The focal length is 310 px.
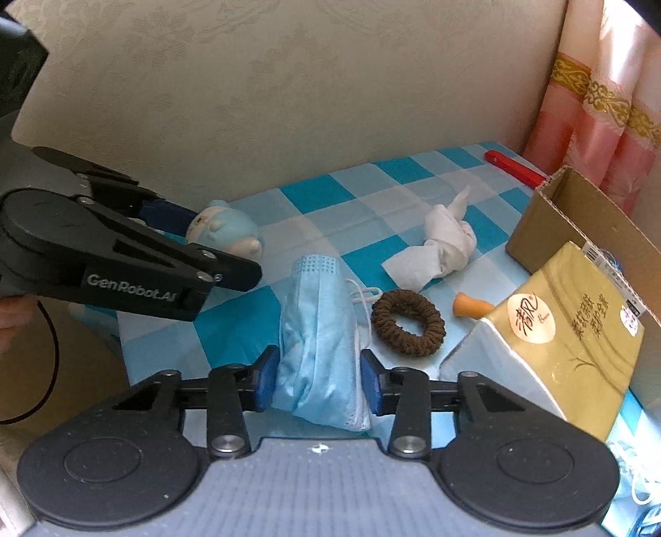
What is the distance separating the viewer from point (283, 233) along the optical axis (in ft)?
0.78

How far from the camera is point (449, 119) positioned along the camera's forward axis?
1.108 ft

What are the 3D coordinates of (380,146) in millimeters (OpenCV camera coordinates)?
(66, -154, 315)

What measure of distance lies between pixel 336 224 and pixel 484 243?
135 millimetres

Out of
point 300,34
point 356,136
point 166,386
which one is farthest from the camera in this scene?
point 356,136

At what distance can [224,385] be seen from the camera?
0.08 m

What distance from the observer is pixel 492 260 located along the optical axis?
23.3 cm

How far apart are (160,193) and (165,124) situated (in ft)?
0.19

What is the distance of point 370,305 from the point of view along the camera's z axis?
0.649 ft

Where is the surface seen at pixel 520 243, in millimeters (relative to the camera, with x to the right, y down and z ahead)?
(171, -34, 221)

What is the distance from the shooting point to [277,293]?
199mm

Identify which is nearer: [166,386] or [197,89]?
[166,386]

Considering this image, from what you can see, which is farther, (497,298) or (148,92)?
(497,298)

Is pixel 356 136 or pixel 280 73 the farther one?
pixel 356 136

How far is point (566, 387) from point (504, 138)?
1.686ft

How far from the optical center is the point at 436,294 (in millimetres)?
206

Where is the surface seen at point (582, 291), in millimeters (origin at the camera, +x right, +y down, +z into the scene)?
(157, 5, 134)

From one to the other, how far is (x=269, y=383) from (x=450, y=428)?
0.339 feet

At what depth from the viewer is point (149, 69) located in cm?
14.4

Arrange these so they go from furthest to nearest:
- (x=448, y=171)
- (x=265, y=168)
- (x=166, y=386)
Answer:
(x=448, y=171) > (x=265, y=168) > (x=166, y=386)

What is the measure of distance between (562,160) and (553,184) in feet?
1.13

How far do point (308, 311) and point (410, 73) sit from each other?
280mm

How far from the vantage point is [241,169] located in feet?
0.82
